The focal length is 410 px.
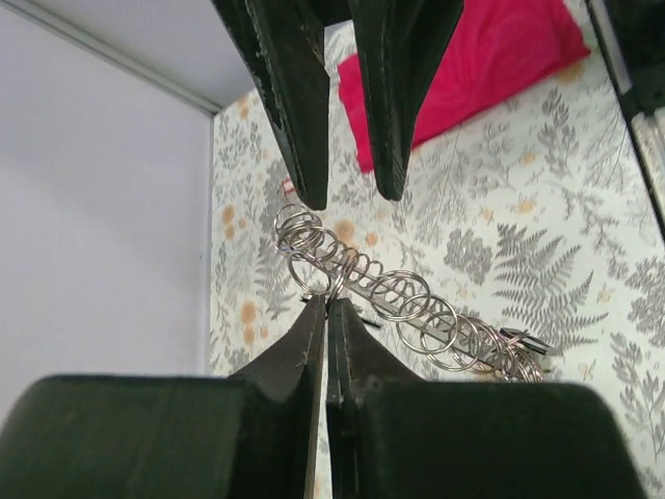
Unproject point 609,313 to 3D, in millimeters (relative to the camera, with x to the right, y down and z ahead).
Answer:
(267, 57, 389)

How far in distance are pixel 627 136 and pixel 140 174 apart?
0.771m

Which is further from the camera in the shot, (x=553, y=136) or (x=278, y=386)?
(x=553, y=136)

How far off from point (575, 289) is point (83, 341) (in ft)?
2.255

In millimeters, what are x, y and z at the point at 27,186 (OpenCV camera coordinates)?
(-477, -106, 619)

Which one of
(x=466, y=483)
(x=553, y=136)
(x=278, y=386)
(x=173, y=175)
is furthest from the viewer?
(x=173, y=175)

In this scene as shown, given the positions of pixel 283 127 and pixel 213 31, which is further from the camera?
pixel 213 31

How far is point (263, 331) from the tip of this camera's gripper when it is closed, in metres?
0.559

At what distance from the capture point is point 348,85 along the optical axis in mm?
643

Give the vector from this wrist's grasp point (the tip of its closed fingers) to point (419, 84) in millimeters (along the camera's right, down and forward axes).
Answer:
(31, -74, -18)

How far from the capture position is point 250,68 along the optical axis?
113 mm

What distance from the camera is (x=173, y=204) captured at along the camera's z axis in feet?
2.696

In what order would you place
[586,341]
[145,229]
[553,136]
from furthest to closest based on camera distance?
1. [145,229]
2. [553,136]
3. [586,341]

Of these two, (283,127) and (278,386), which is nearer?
(278,386)

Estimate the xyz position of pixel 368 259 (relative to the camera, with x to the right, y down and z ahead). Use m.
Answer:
(0.045, 0.006, 0.544)

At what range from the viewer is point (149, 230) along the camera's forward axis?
2.513 feet

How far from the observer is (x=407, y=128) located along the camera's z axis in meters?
0.125

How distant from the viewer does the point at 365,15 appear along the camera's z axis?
0.329ft

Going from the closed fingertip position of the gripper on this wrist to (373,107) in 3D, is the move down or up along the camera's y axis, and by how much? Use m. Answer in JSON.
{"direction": "up", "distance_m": 0.059}

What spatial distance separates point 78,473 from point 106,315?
2.423ft

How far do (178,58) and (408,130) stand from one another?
851mm

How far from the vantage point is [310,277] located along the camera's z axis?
0.641 m

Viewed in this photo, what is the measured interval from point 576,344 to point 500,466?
1.456 ft

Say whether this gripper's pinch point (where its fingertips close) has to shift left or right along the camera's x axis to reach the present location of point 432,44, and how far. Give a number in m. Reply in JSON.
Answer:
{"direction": "right", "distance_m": 0.036}

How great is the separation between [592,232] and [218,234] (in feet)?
2.122

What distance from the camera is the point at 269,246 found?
716mm

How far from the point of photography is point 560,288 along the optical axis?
420mm
